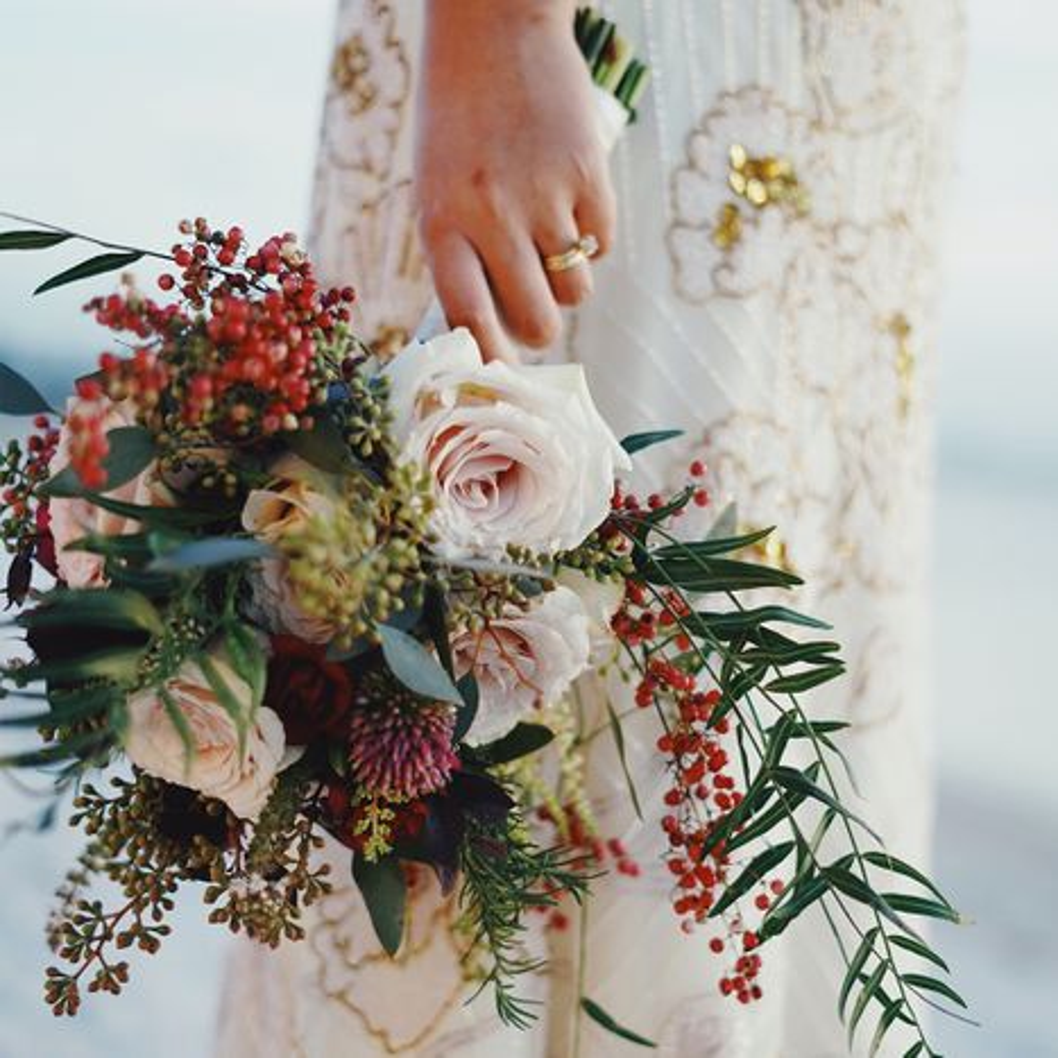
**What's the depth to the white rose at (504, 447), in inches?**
32.3 inches

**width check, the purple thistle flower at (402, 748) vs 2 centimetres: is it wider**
yes

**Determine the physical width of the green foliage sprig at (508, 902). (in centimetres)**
4.7 centimetres

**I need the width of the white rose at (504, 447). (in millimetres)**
94 millimetres

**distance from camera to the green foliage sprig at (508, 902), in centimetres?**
90.9 centimetres

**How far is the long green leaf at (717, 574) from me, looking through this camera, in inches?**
34.7 inches

